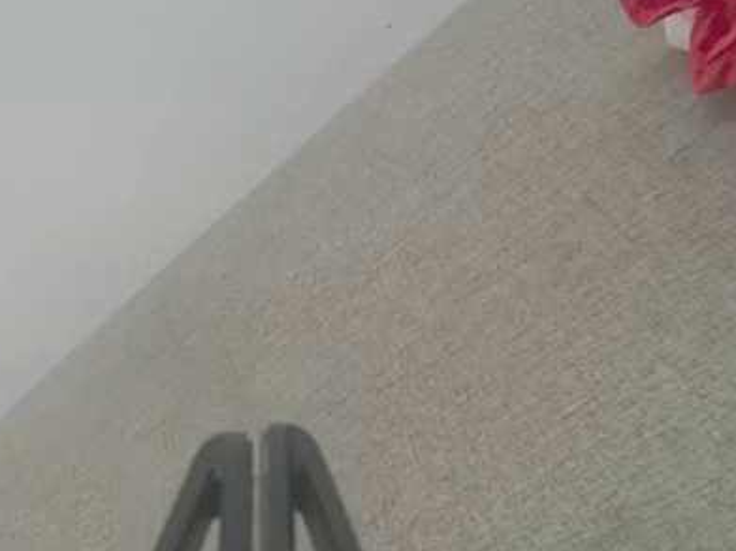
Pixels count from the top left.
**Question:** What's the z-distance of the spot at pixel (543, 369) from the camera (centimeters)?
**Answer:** 22.8 centimeters

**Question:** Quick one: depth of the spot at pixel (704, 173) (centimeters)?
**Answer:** 23.6 centimeters

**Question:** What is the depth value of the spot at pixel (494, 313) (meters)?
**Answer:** 0.251 meters

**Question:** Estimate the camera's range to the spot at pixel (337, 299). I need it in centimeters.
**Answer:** 30.1 centimeters

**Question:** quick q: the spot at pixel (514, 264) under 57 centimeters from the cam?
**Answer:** Yes

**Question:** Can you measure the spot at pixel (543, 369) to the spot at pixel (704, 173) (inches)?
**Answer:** 2.4 inches

